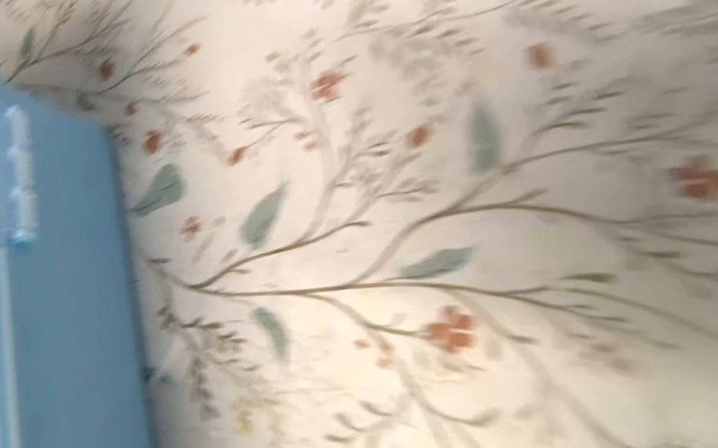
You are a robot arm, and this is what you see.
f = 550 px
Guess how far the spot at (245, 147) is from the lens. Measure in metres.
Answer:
~0.241 metres
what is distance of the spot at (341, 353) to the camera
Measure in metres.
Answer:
~0.210 metres
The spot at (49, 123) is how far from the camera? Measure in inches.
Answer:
~9.2 inches
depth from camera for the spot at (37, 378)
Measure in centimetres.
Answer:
~19.3 centimetres
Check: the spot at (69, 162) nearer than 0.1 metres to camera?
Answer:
no
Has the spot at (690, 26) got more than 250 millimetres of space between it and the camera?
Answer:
no
